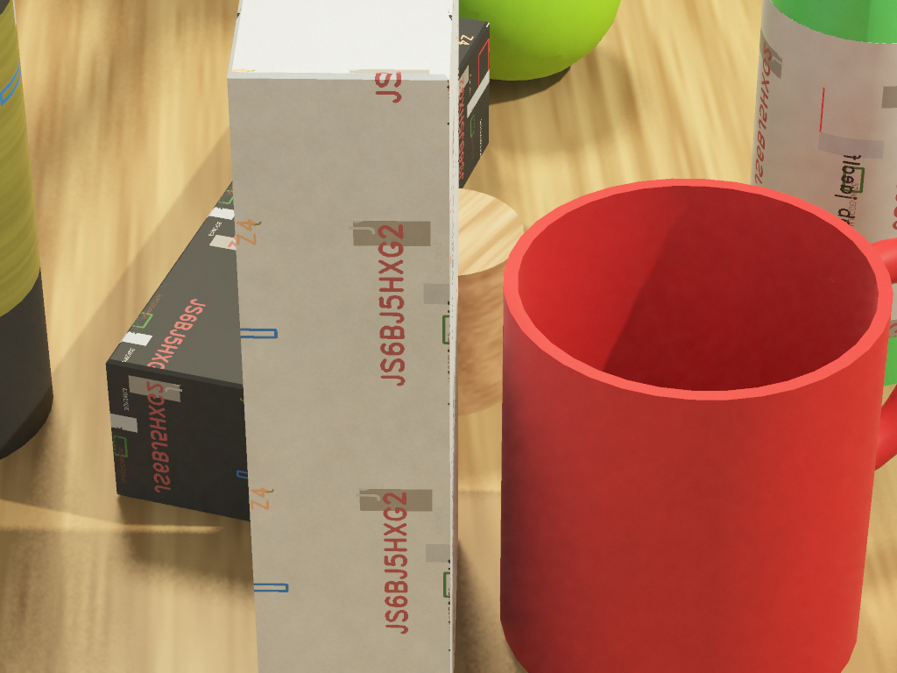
Q1. What's the depth of the surface at (737, 414) in this frame? Use a full sentence.
A1. The camera sees the surface at (737, 414) at a depth of 58 centimeters.

Q2. For this image, determine the depth of the surface at (779, 665). Use a full sentence.
A2. Seen from the camera, the surface at (779, 665) lies at a depth of 63 centimeters.

Q3. Is the surface at (825, 445) at less than 100 centimeters from the camera?
A3. yes

Q4. Using depth, how far is the surface at (708, 386) from the surface at (360, 350)? Reply in plain English.
A4. Straight-line distance, the surface at (708, 386) to the surface at (360, 350): 15 centimeters.

Q5. Measured from the camera, is the surface at (708, 386) farther than the surface at (360, 350)?
A5. yes

